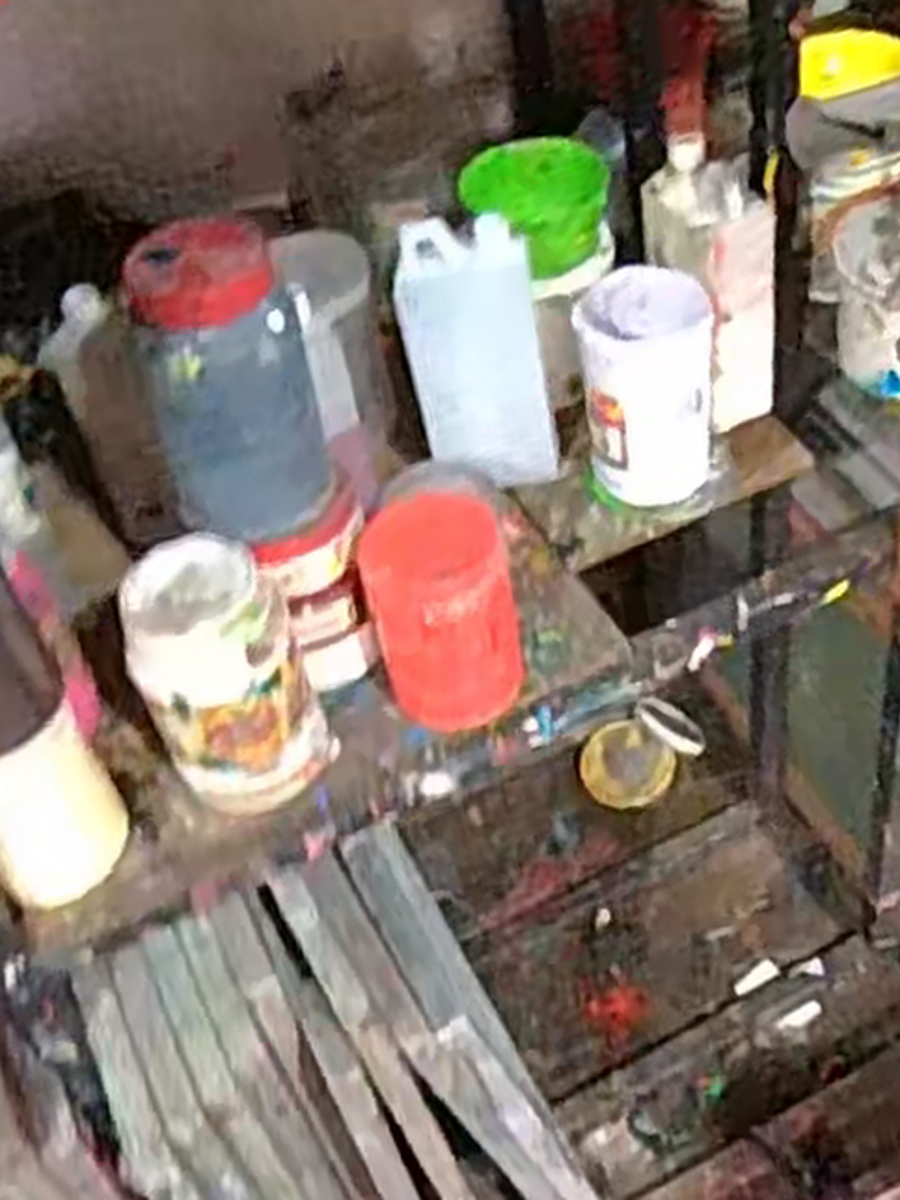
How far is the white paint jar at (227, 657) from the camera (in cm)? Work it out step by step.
Edge pixels: (172, 540), (269, 811)
Physical size ≈ 18.0 cm
Size in pixels = sqrt((269 - 172)^2 + (811 - 540)^2) = 288 px
Focal length ≈ 1420 px
Depth = focal length * physical size / size in pixels = 1420 * 18.0 / 288 = 88.8 cm
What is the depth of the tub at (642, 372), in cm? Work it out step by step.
Edge pixels: (642, 265), (642, 508)
Physical size ≈ 18.3 cm
Size in pixels = 508 - 265 = 243 px
Depth = focal length * physical size / size in pixels = 1420 * 18.3 / 243 = 106.9 cm
